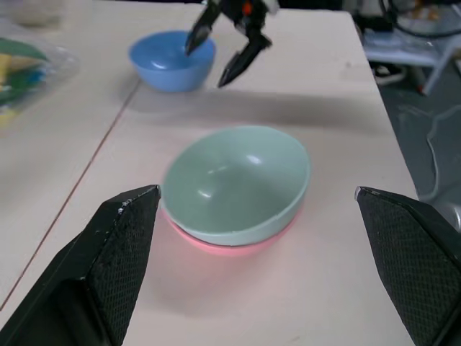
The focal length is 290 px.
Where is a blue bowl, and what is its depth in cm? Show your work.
Position in the image: (160, 61)
Endpoints: (132, 61), (212, 61)
Apparent span = 212 - 132 = 80 px
Real span ≈ 11.5 cm
Distance from the camera = focal length × real span / apparent span = 290 × 11.5 / 80 = 41.7 cm
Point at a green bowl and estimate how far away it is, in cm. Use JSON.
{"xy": [234, 189], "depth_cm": 30.0}
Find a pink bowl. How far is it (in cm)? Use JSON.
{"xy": [231, 251], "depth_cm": 22.2}
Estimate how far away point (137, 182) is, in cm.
31.4
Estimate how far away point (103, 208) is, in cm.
7.5
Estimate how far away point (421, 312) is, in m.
0.067
